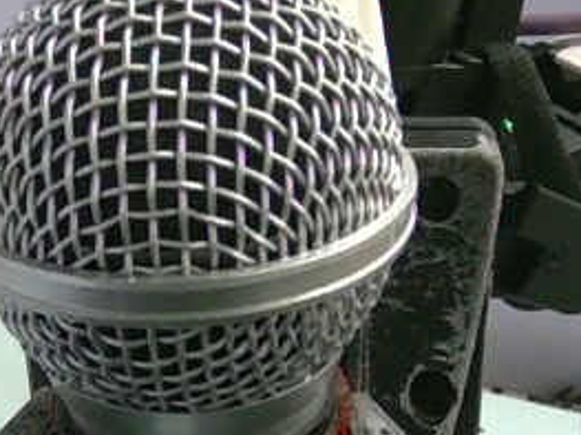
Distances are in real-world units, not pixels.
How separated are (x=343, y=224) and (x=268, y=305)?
0.036 feet

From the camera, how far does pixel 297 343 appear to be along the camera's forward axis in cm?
9.0

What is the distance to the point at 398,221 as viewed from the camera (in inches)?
3.72

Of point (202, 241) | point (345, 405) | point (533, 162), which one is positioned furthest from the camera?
point (533, 162)

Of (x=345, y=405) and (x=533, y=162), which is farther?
(x=533, y=162)

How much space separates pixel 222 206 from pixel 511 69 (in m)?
0.20

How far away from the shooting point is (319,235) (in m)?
0.09

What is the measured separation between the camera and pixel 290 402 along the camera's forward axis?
97 mm

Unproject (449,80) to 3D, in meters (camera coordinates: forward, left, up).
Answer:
(0.256, -0.041, 0.035)

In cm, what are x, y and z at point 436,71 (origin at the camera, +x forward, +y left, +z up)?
(25.1, -3.7, 3.7)

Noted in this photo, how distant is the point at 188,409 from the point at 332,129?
30 mm

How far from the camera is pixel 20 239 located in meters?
0.09

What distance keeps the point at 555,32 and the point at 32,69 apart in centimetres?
28.5

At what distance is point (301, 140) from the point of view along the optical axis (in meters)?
0.09

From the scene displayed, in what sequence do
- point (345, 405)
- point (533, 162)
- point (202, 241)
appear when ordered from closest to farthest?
point (202, 241)
point (345, 405)
point (533, 162)

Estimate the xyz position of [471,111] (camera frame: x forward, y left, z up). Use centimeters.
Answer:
(27.0, -4.9, 2.9)

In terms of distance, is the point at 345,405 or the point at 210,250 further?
the point at 345,405

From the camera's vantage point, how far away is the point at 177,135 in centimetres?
8.3

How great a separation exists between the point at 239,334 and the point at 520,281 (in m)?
0.20

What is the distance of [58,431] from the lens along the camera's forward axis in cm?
10.5

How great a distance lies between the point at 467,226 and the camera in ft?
0.53
